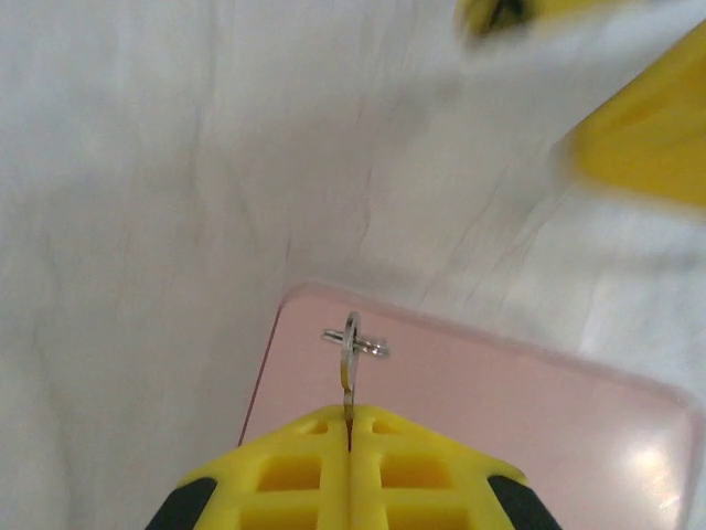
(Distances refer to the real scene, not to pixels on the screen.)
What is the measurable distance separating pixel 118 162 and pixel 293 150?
0.126 metres

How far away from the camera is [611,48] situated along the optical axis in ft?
0.878

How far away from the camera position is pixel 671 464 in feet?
0.540

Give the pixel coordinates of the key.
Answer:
(350,356)

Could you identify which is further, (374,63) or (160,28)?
(160,28)

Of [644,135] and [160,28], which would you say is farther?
[160,28]

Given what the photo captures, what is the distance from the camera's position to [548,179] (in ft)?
0.868

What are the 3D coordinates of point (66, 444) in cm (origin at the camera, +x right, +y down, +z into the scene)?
(-18.6, 11.8, 28.5)

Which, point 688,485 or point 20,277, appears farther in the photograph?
point 20,277

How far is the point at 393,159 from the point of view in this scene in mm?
278

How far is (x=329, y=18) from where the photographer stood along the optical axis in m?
0.293

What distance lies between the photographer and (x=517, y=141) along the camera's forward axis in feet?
0.883

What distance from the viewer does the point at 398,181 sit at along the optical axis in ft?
0.905

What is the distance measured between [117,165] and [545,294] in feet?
0.971

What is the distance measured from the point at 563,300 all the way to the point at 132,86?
322 millimetres

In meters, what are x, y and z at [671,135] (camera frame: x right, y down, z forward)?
(0.055, -0.022, 0.072)

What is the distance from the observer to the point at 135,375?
11.17 inches

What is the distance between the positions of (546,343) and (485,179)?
0.347ft
